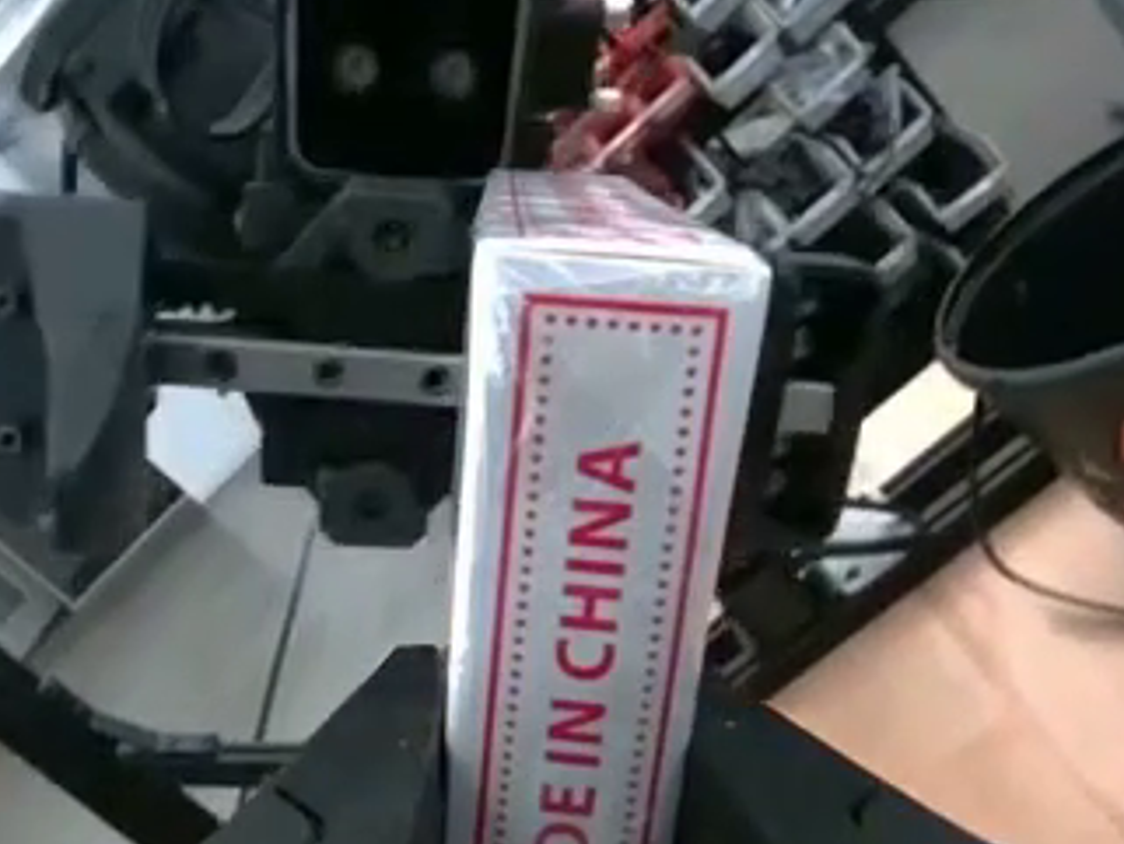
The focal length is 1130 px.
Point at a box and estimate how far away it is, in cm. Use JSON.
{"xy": [618, 295], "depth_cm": 6.9}
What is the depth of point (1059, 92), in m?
2.799
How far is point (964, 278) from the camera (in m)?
0.538
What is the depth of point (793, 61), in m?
1.984
